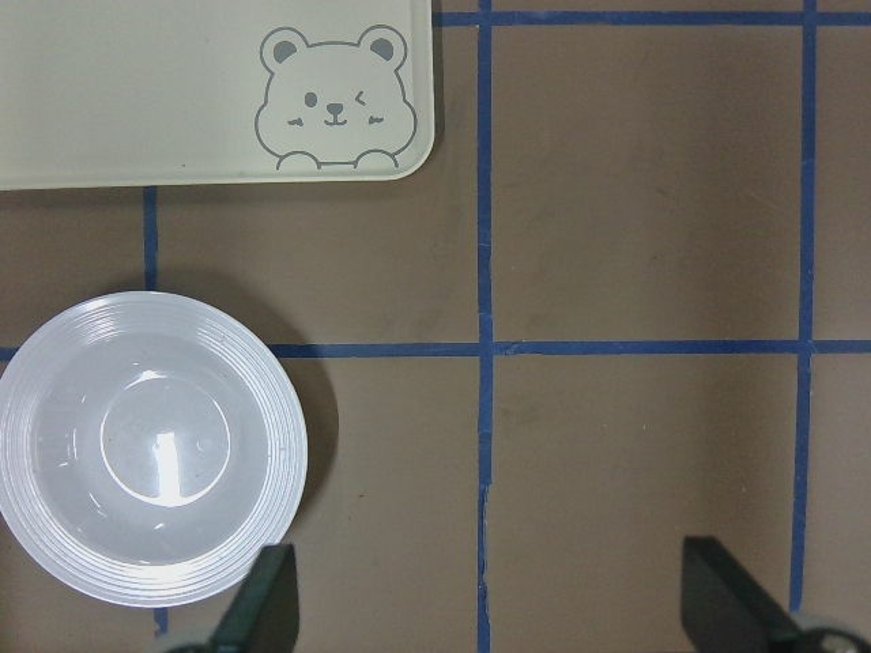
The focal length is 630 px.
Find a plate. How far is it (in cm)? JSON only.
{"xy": [153, 427], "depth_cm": 46.9}
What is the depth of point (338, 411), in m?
0.47
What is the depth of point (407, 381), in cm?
47.4
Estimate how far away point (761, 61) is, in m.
0.46
